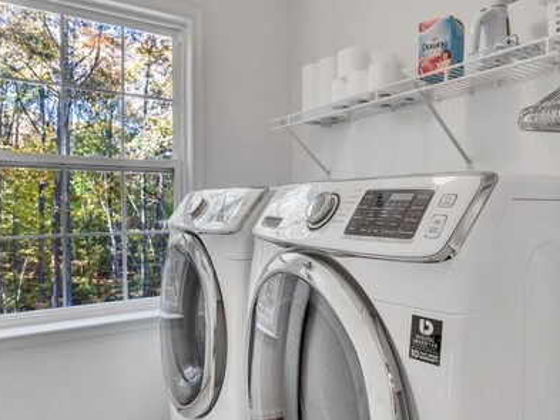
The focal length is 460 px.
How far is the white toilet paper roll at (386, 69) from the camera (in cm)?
175.0
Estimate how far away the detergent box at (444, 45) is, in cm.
157.7
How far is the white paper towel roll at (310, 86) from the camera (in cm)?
217.0
